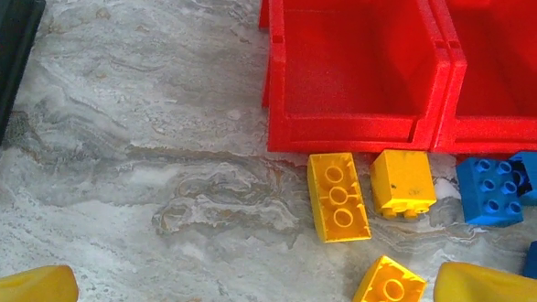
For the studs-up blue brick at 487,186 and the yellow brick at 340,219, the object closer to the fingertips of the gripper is the yellow brick.
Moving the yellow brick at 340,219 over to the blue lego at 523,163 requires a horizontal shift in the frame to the right.
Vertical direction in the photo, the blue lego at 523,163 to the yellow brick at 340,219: down.
